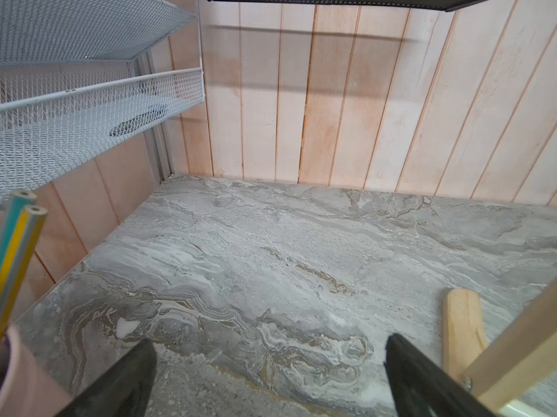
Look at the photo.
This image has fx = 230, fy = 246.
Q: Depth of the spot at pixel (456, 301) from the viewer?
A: Approximately 24.3 centimeters.
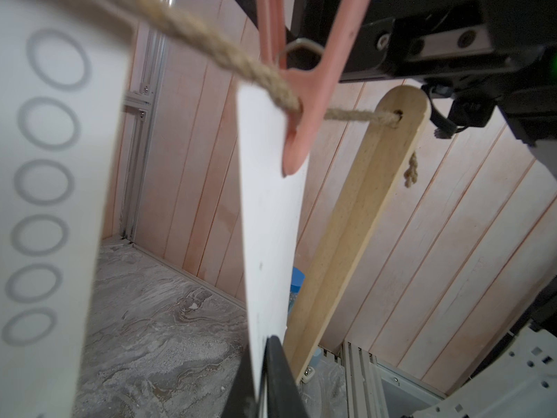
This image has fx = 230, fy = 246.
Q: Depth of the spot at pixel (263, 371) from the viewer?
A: Approximately 7.7 centimeters.
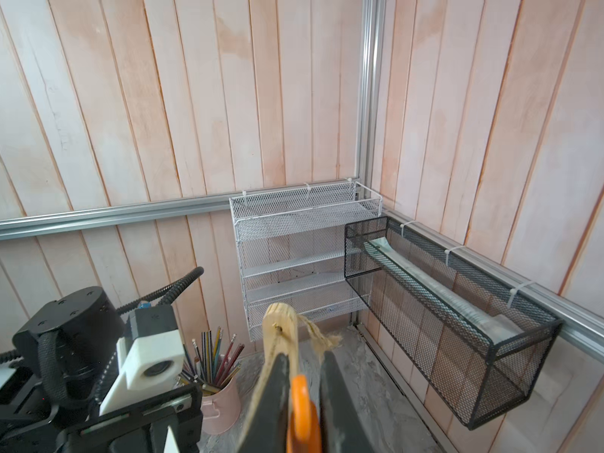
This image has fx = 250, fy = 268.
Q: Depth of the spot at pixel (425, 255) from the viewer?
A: Approximately 47.4 centimeters.
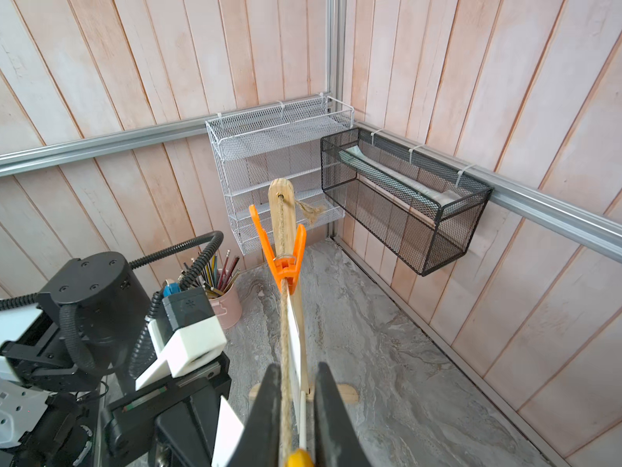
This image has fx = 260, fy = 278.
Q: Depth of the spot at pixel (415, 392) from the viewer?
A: Approximately 55.0 centimeters.
